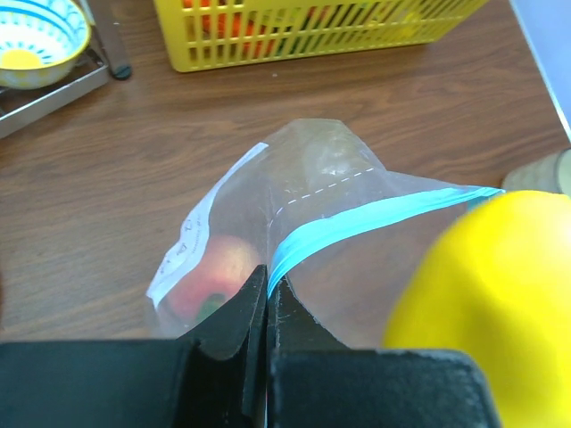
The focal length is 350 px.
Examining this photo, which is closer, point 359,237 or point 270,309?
point 270,309

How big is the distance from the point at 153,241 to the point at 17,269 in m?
0.124

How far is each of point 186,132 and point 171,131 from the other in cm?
1.6

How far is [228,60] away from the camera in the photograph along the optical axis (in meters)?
0.400

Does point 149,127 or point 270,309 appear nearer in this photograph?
point 270,309

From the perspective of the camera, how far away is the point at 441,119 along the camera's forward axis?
0.494 metres

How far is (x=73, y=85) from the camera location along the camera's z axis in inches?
13.02

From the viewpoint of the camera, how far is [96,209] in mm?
355

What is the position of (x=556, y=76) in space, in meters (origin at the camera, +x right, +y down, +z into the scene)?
(0.454, -0.241, 0.588)

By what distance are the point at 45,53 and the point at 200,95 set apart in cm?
15.2

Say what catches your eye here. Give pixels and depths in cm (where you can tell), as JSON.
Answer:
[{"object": "orange-pink toy peach", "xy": [215, 277]}, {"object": "brown wooden bench", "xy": [90, 197], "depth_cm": 35.5}, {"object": "clear soft zip-top bag", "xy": [326, 170]}]

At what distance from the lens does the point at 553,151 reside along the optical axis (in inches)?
21.28

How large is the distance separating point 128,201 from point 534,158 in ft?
1.882

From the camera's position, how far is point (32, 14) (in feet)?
1.080

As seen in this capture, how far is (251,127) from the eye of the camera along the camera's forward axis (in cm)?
41.6

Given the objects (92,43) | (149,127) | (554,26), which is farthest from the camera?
(554,26)

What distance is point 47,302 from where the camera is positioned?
1.076 ft

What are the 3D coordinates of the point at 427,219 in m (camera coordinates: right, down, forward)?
(0.179, 0.004, 0.454)
